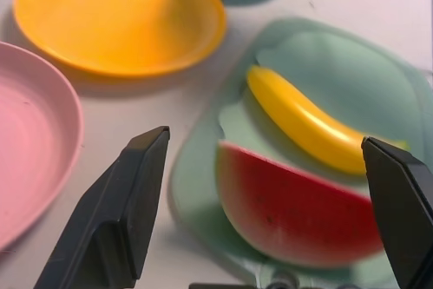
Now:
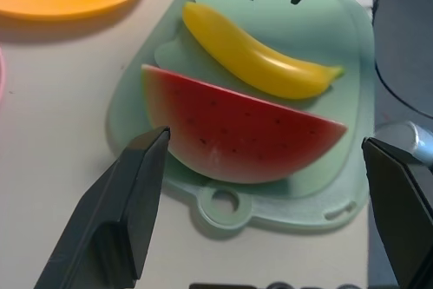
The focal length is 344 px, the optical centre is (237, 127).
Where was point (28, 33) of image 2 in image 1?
[102, 88]
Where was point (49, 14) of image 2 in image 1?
[124, 72]
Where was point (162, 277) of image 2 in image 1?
out of view
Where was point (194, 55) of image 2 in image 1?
[256, 120]
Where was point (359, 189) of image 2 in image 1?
hidden
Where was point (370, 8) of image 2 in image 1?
[430, 74]
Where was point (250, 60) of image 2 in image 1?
[313, 130]
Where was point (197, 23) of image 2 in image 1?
[261, 89]
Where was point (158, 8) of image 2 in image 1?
[222, 68]
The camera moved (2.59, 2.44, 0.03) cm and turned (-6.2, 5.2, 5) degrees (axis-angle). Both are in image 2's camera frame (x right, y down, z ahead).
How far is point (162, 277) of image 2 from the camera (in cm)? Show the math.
Same point in image 1: out of view, so can't triangulate
Estimated depth ≈ 20.1 cm
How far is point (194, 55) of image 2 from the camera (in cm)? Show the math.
Same point in image 1: (256, 120)
Lens distortion: small
With the camera's turn undone = (256, 120) rotated by (6.2, -5.2, -5) degrees = (222, 82)
Disparity in x = 222 - 194 = 28 px
Pixels from centre = 222 - 237 = -15 px
Depth = (focal length × move right - pixels from centre × move ahead) / disparity = (344 × 2.59 - (-15) × 0.03) / 28 = (890.96 - (-0.45)) / 28 = 891.41 / 28 = 31.8 cm
